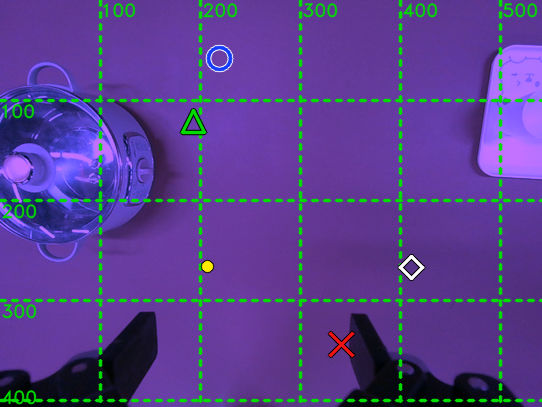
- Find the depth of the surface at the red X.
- approx. 25.8 inches
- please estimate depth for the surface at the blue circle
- approx. 23.0 inches
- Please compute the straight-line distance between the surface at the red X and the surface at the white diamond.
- approx. 8.1 inches
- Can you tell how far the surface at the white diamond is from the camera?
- approx. 24.5 inches
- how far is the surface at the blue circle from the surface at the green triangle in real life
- approx. 4.8 inches
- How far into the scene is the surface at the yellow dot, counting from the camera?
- approx. 25.4 inches
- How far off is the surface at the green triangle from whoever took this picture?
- approx. 23.8 inches
